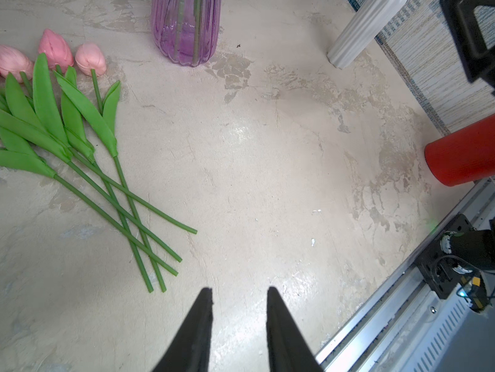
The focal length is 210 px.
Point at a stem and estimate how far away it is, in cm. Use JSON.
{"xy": [58, 179], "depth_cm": 23.8}
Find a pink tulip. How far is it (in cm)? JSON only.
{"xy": [54, 45], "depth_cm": 25.9}
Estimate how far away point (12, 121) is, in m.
0.223
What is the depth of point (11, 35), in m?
0.281
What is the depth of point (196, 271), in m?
0.256
